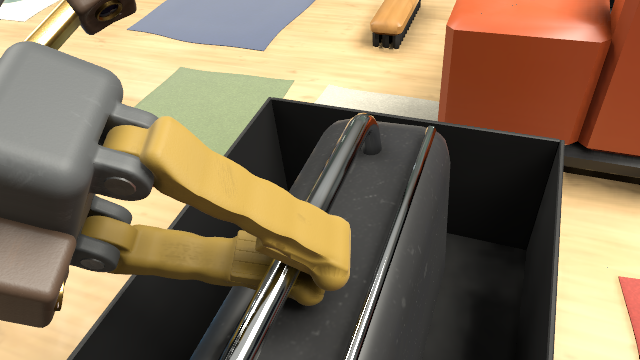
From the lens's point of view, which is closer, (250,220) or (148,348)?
(250,220)

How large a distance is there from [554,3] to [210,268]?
383 millimetres

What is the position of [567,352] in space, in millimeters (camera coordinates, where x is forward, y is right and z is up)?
(358, 178, -124)

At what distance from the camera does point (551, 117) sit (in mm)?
450

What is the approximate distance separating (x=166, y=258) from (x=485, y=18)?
1.120ft

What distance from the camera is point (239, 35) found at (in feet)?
2.509

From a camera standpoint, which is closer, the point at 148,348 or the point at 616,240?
the point at 148,348

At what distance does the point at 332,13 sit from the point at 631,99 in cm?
49.3

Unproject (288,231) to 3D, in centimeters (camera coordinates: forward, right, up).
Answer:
(17.7, -1.1, -1.8)

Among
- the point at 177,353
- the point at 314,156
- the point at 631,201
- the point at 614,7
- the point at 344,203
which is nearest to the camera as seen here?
the point at 344,203

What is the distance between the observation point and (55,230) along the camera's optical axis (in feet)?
0.499

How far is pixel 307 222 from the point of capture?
18.6 centimetres

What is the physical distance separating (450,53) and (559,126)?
0.395 feet

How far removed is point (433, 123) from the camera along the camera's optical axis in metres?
0.370

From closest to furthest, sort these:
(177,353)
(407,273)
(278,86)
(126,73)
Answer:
(407,273) → (177,353) → (278,86) → (126,73)

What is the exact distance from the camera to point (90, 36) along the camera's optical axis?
81.2 cm

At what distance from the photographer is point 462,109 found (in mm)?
478

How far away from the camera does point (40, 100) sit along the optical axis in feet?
0.456

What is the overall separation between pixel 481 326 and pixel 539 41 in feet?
0.768

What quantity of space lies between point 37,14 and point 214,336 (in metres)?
0.902

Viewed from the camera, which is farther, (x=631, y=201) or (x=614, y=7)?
(x=631, y=201)

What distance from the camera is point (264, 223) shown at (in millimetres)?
171

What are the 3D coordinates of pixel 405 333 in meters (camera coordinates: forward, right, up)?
(0.240, 0.041, -0.074)
